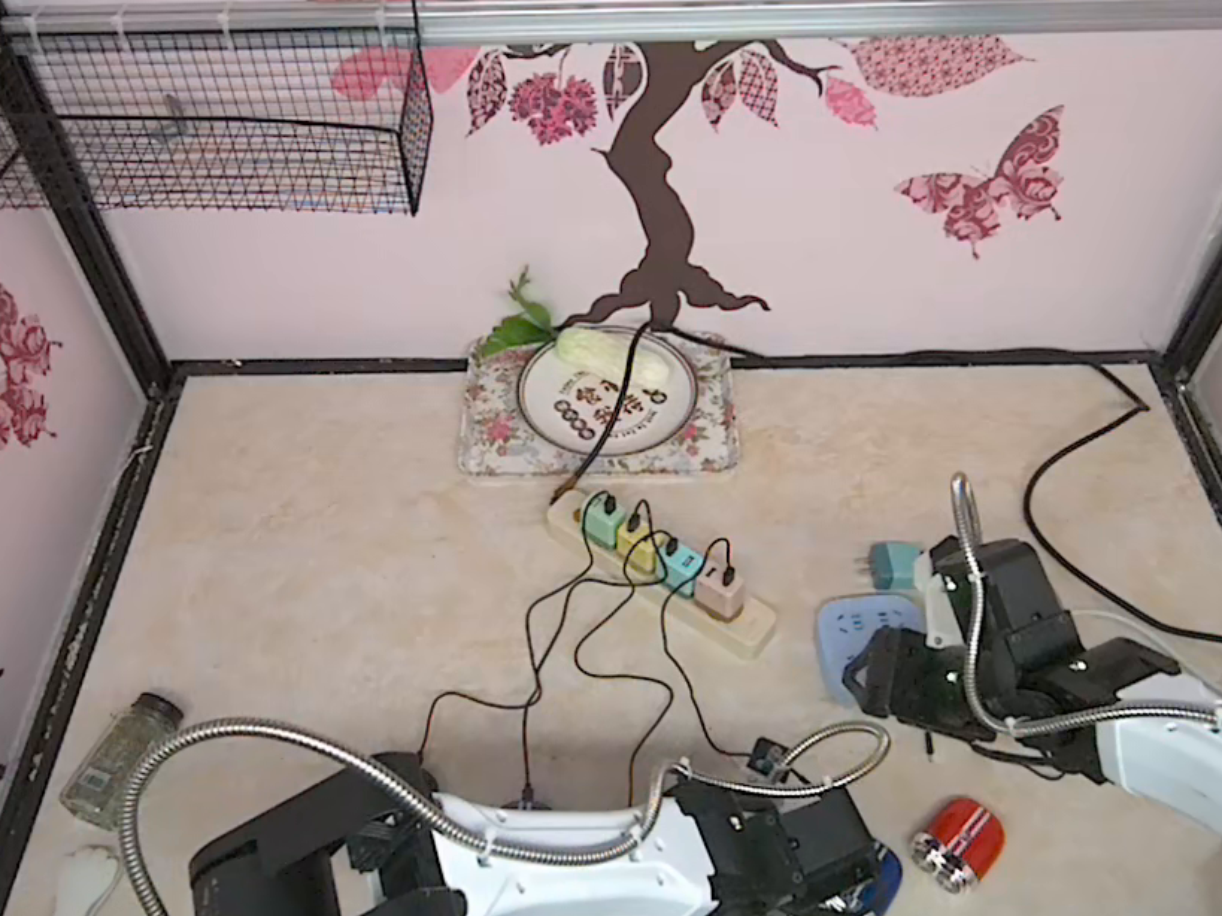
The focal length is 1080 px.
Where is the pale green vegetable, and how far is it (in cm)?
(591, 349), 118.3 cm
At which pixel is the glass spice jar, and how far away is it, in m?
(123, 760), 0.891 m
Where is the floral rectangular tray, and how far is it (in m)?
(494, 436), 1.159 m
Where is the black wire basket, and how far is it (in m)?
(339, 124), 0.809 m
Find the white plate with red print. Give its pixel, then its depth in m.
(660, 402), 1.183 m
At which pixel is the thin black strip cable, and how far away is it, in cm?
(654, 330), 123.7 cm
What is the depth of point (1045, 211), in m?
1.155
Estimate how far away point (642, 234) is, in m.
1.160
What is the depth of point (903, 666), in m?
0.795
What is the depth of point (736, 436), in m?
1.155
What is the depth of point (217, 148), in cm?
95.1
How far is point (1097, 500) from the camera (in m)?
1.118
